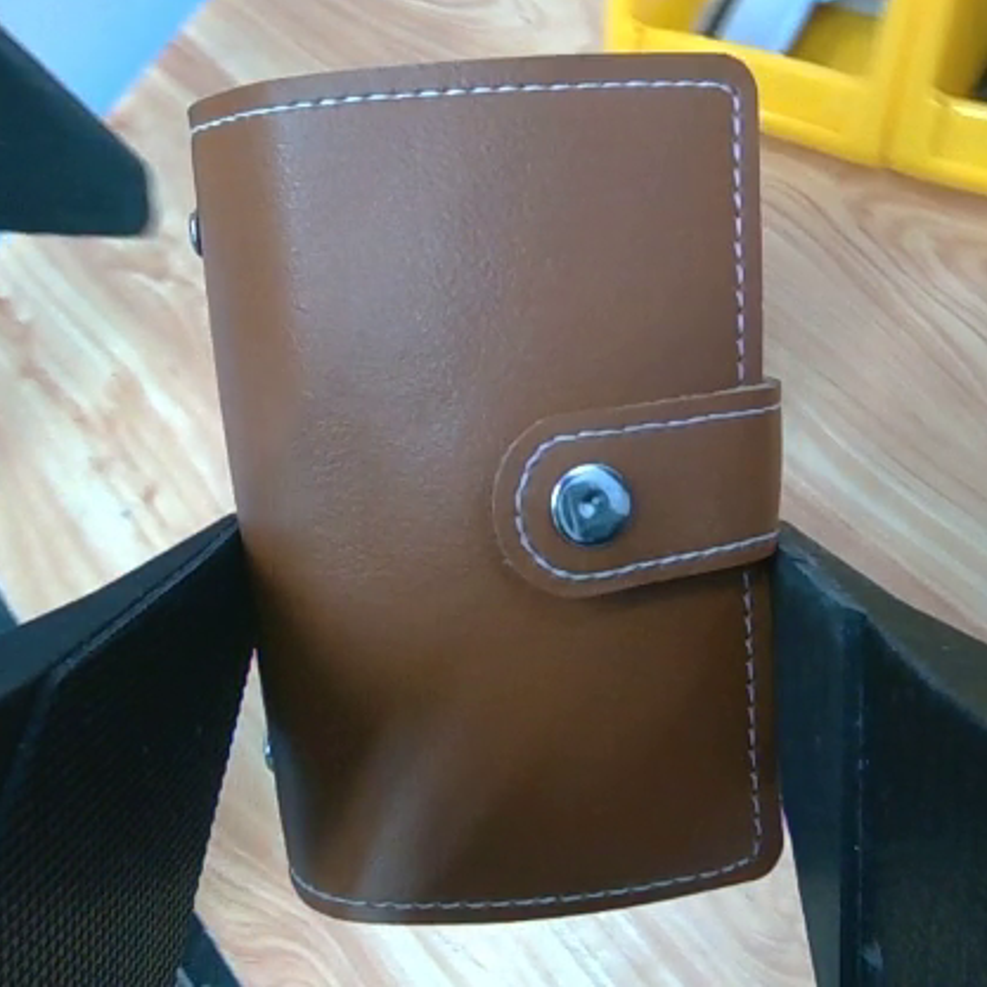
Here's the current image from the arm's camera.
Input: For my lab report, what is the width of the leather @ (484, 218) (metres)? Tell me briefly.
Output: For the leather @ (484, 218), the width is 0.067 m.
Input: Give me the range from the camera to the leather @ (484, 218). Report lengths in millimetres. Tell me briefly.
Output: In this image, the depth of the leather @ (484, 218) is roughly 117 mm.
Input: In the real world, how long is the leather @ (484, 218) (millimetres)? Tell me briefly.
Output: In real life, the leather @ (484, 218) is about 103 mm long.
